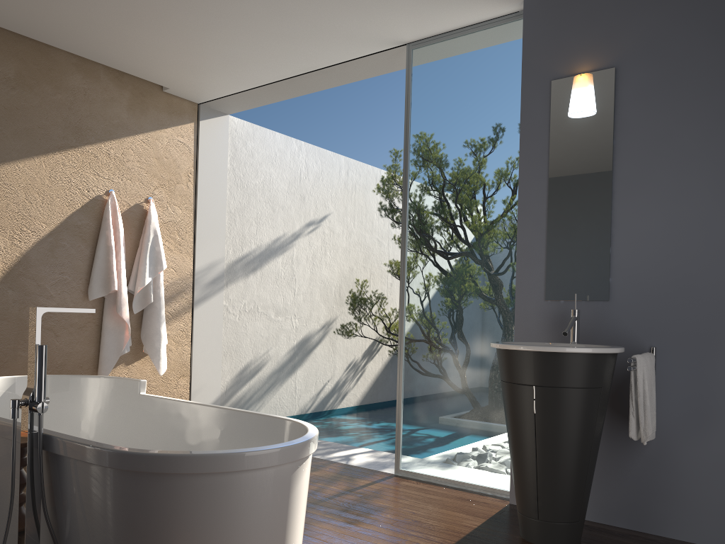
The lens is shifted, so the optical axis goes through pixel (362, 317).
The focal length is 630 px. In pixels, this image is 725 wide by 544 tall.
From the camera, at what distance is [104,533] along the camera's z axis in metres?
2.07

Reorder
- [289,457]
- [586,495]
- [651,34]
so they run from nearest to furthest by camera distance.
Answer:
[289,457] < [586,495] < [651,34]

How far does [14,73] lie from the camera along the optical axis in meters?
4.46

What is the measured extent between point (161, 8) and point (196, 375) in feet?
10.1

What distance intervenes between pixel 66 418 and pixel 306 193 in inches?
160

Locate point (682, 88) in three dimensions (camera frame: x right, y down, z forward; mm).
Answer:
(1639, -1169, 3203)

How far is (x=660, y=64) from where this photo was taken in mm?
3271

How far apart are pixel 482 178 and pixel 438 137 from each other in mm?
455

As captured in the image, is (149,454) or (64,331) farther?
(64,331)

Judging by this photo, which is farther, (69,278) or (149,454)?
(69,278)

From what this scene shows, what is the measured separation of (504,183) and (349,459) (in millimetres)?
2335

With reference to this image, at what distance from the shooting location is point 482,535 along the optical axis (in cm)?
317

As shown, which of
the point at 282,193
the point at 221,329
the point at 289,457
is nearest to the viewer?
the point at 289,457

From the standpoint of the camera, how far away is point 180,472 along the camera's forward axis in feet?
6.44

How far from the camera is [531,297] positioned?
367cm

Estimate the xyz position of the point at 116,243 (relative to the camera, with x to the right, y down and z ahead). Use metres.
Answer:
(-1.97, -0.59, 5.01)

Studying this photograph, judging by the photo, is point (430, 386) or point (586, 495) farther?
point (430, 386)

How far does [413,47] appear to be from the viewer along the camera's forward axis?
170 inches

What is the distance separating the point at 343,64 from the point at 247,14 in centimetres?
95

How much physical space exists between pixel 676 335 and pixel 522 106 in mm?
1585

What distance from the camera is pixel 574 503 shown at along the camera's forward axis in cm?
299

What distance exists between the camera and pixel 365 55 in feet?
15.1

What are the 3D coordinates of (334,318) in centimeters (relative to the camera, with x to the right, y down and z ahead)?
(-33, 1, 736)
